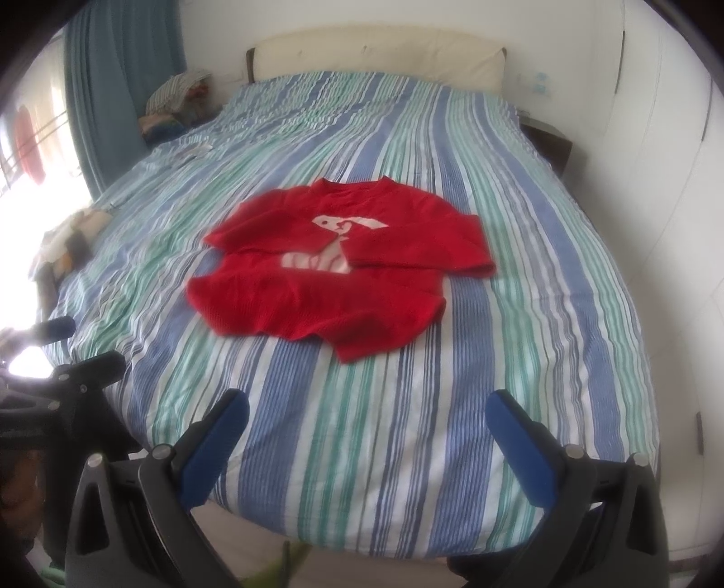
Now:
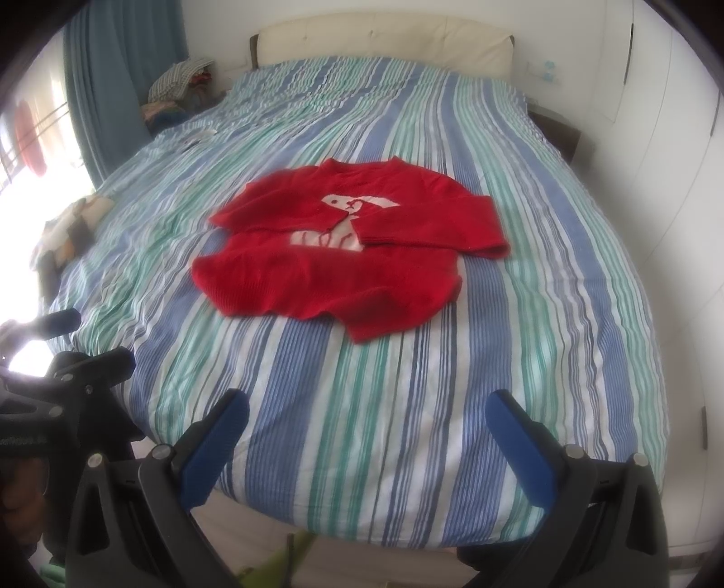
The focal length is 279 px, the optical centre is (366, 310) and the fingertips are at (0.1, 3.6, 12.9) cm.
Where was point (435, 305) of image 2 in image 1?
[419, 326]
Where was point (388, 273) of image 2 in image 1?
[375, 295]
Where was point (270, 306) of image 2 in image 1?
[261, 327]
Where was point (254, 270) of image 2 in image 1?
[246, 292]
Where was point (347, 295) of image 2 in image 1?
[335, 317]
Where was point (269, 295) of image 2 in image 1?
[261, 317]
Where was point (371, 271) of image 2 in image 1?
[358, 293]
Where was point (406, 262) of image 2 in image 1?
[392, 284]
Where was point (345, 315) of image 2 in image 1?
[332, 336]
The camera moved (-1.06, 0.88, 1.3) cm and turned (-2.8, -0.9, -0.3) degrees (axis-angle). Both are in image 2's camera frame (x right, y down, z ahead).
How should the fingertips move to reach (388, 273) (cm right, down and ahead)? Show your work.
Same point in image 1: (375, 295)
Lens distortion: small
Corrected for the turn = (375, 295) rotated by (2.8, 0.9, 0.3) degrees = (380, 281)
Disparity in x = 380 - 388 = -8 px, too small to triangulate
Depth by eye ≈ 32.5 cm
Right of the camera = (x - centre x) · depth / focal length = (388 - 366) · 32.5 / 279 = 2.6 cm
Down from the camera = (y - centre y) · depth / focal length = (273 - 310) · 32.5 / 279 = -4.3 cm
Offset = (right, down, depth) - fingertips = (2.6, -4.3, 32.5) - (0.1, 3.6, 12.9) = (2.5, -7.9, 19.6) cm
Would the fingertips close on that exact spot? no
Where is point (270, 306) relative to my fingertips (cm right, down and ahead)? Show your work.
Same point in image 1: (261, 327)
Lens distortion: small
Corrected for the turn = (261, 327) rotated by (2.8, 0.9, 0.3) degrees = (266, 313)
Disparity in y = 313 - 306 = 7 px, too small to triangulate
Depth by eye ≈ 31.3 cm
Right of the camera ≈ -11.3 cm
Down from the camera ≈ -0.5 cm
Offset = (right, down, depth) - fingertips = (-11.3, -0.5, 31.3) - (0.1, 3.6, 12.9) = (-11.4, -4.1, 18.4) cm
Would the fingertips close on that exact spot? no
